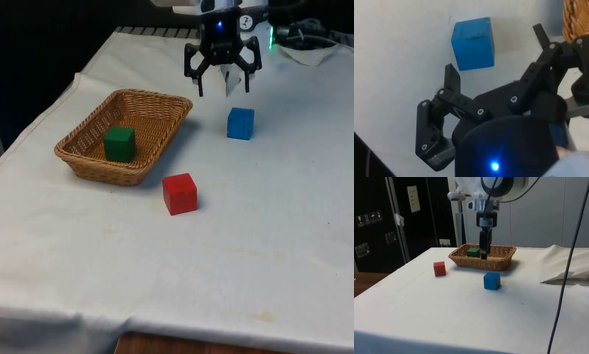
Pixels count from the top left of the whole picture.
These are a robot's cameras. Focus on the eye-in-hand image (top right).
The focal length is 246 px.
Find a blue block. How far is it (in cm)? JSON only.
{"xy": [473, 42], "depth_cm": 31.0}
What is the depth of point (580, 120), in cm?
44.3
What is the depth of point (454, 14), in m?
0.343
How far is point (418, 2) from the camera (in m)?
0.338
